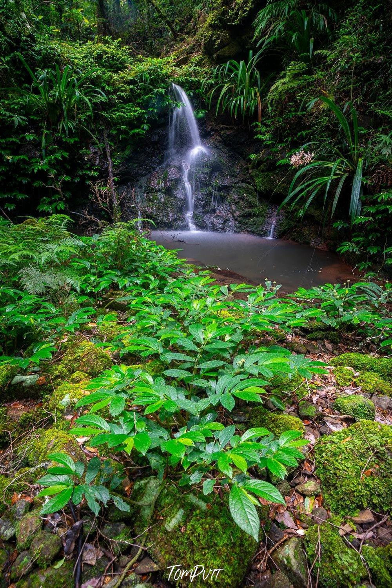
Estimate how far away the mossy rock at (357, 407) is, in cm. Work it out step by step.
Edge pixels: (334, 400), (375, 417)
Physical size ≈ 23.6 cm
Apparent size = √((375 − 334)² + (417 − 400)²) = 44 px
Focal length ≈ 250 px
Depth = focal length × physical size ÷ apparent size = 250 × 23.6 ÷ 44 = 134.1 cm
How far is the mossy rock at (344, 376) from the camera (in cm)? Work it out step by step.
Edge pixels: (333, 373), (354, 373)
Physical size ≈ 13.9 cm
Apparent size = 354 − 333 = 21 px
Depth = focal length × physical size ÷ apparent size = 250 × 13.9 ÷ 21 = 165.5 cm
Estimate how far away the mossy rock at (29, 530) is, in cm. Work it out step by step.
Edge pixels: (38, 512), (16, 547)
Physical size ≈ 14.7 cm
Apparent size = √((38 − 16)² + (547 − 512)²) = 41 px
Depth = focal length × physical size ÷ apparent size = 250 × 14.7 ÷ 41 = 89.6 cm
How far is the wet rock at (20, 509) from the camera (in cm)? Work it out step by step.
Edge pixels: (29, 501), (13, 516)
Physical size ≈ 8.4 cm
Apparent size = √((29 − 13)² + (516 − 501)²) = 22 px
Depth = focal length × physical size ÷ apparent size = 250 × 8.4 ÷ 22 = 95.5 cm
